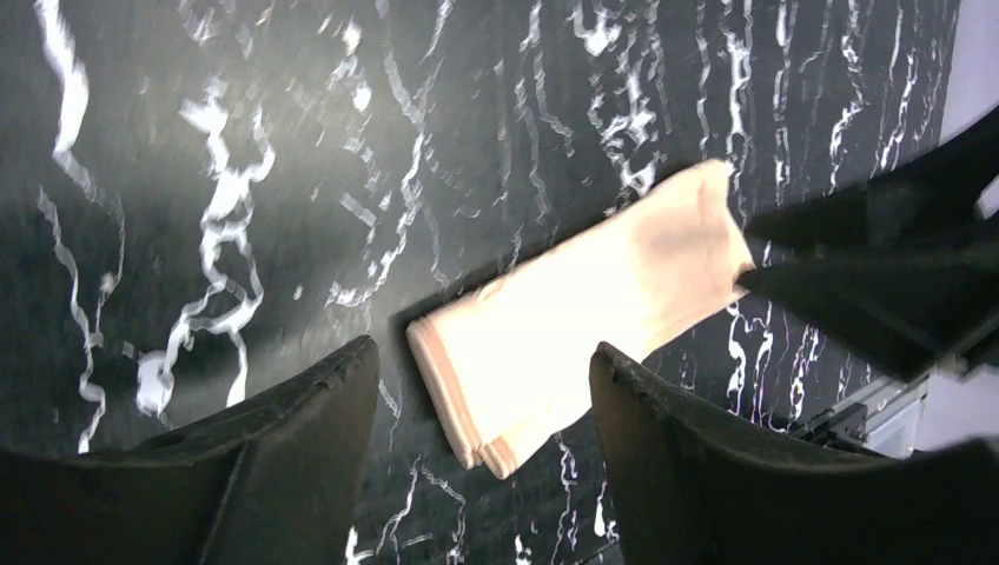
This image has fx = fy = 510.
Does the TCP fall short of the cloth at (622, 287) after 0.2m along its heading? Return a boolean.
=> False
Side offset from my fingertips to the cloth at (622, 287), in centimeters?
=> My estimate is 7.7cm to the right.
